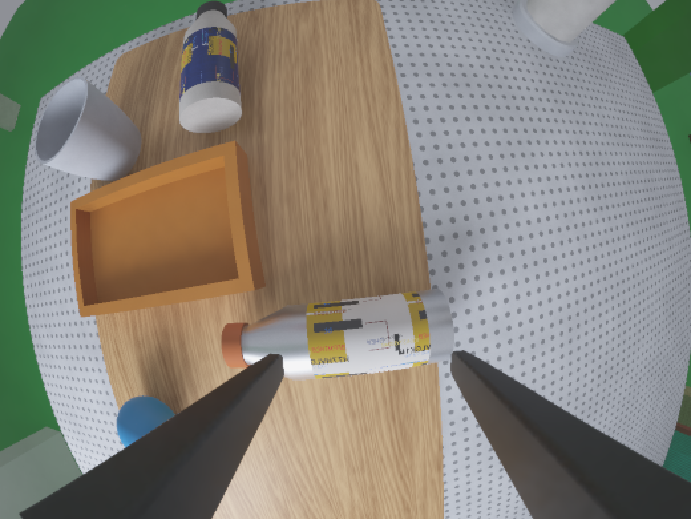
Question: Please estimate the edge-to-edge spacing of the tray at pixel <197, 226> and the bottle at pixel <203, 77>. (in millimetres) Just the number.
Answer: 26

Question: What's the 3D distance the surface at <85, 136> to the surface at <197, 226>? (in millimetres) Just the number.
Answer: 112

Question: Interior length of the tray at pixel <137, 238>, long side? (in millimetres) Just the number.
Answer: 155

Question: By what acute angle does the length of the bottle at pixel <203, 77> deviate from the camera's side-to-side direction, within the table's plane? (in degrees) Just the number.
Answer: 76

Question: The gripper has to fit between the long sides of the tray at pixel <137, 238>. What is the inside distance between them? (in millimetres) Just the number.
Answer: 82

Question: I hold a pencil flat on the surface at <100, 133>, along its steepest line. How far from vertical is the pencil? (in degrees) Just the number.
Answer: 2

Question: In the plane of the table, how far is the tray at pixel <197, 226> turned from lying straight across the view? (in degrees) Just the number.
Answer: 11

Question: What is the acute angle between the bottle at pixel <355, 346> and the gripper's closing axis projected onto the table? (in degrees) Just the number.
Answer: 5

